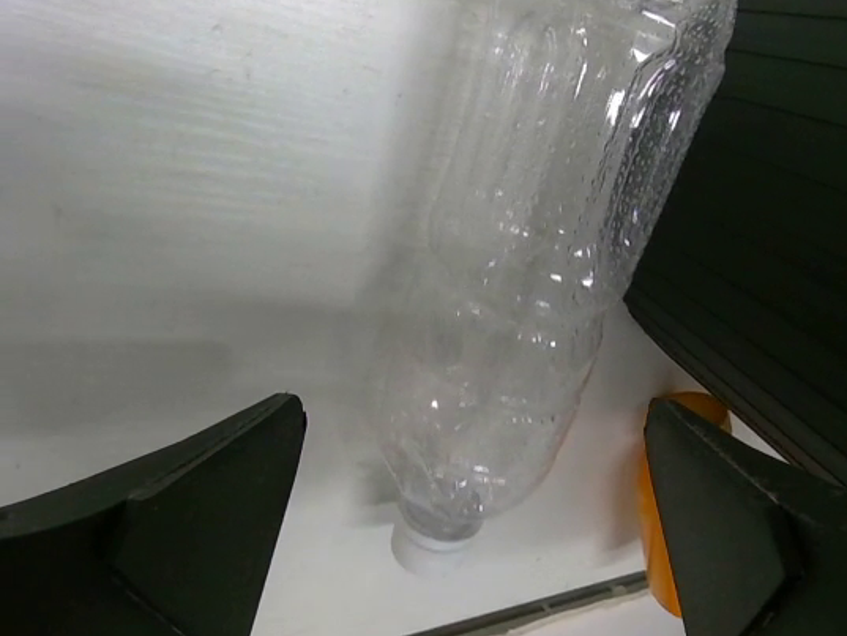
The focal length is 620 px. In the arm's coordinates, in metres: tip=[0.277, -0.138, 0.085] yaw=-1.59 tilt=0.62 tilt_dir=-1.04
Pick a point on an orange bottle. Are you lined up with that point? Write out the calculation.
Orange bottle: pixel (652, 549)
Where the gripper would land if it went straight down: (361, 286)
Error right in the picture ≈ 0.127 m
Error up in the picture ≈ -0.180 m
Picture right, in the arm's axes = (cos(yaw), sin(yaw)) = (cos(-1.59), sin(-1.59)) = (-0.019, -1.000)
Picture up, in the arm's axes = (-sin(yaw), cos(yaw)) = (1.000, -0.019)
Move = error right × picture right + error up × picture up = 0.127 × (-0.019, -1.000) + (-0.180) × (1.000, -0.019) = (-0.182, -0.124) m
Target = tip + move = (0.277, -0.138) + (-0.182, -0.124) = (0.095, -0.262) m
Distance to move = √((-0.182)² + (-0.124)²) = 0.220 m
Lined up (within 0.02 m)? 0.220 ≥ 0.02, so no
